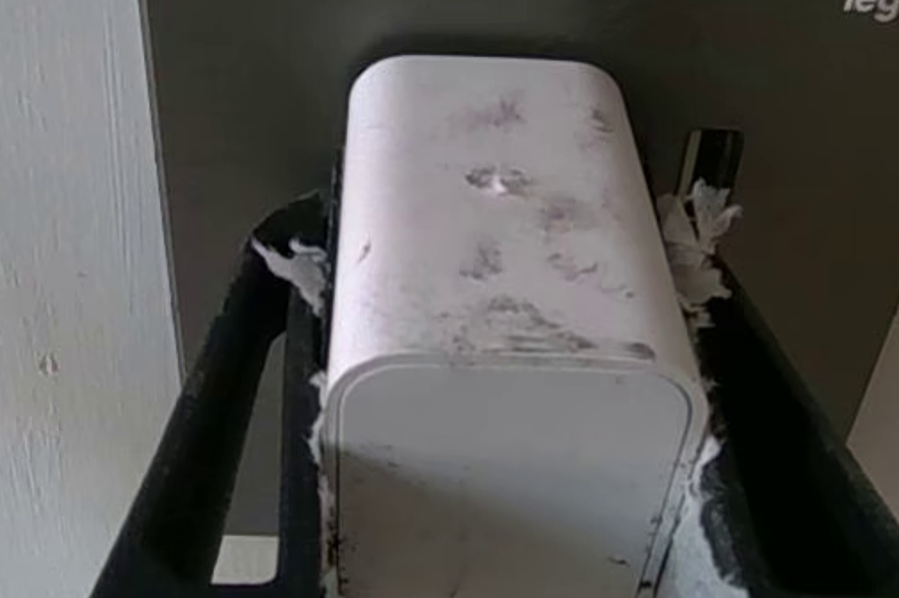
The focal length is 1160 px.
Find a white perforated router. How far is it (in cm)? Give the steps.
Location: (511, 431)
Opposite edges: (326, 397), (705, 413)
Size in the image = √((705 − 326)² + (413 − 397)²) = 379 px
Real size ≈ 2.8 cm
Distance from the camera = focal length × real size ÷ size in the image = 1160 × 2.8 ÷ 379 = 8.6 cm
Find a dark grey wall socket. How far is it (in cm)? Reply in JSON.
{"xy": [789, 27], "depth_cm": 11.5}
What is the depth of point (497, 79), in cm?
11.0
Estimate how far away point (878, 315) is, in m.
0.13
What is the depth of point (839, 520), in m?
0.09
